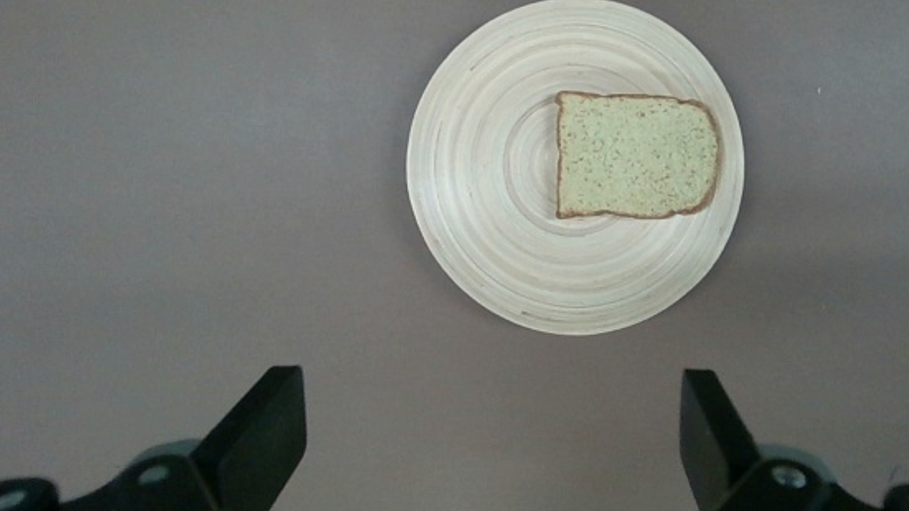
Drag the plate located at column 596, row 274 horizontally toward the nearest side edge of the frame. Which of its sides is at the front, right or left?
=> Right
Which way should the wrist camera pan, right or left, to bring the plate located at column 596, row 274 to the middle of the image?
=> Right
